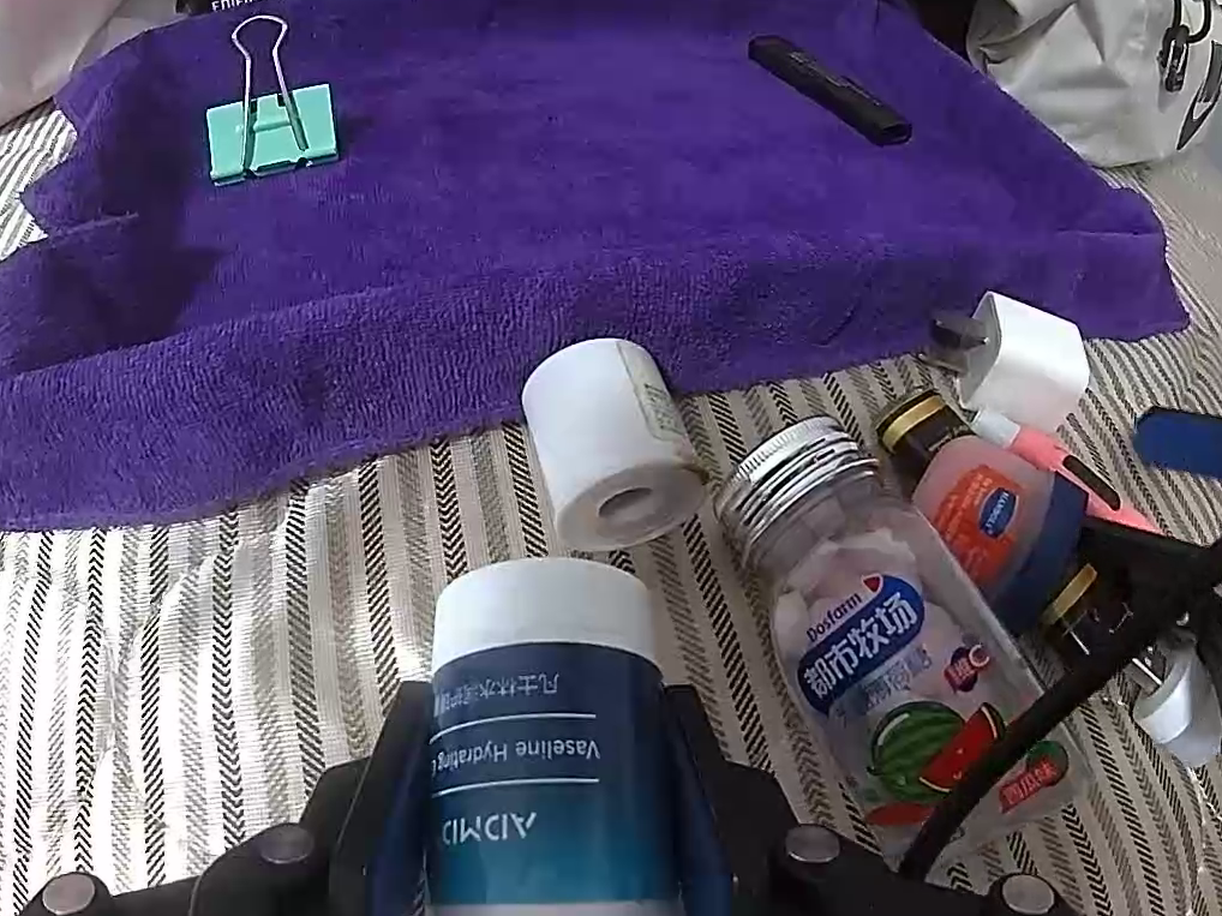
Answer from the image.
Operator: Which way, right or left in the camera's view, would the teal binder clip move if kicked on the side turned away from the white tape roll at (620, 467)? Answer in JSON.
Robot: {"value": "right"}
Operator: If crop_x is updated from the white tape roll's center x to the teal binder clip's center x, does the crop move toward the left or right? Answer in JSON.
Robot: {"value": "left"}
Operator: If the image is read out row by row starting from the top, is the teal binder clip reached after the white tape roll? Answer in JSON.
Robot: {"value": "no"}
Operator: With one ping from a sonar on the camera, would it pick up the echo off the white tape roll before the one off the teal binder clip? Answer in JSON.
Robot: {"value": "yes"}
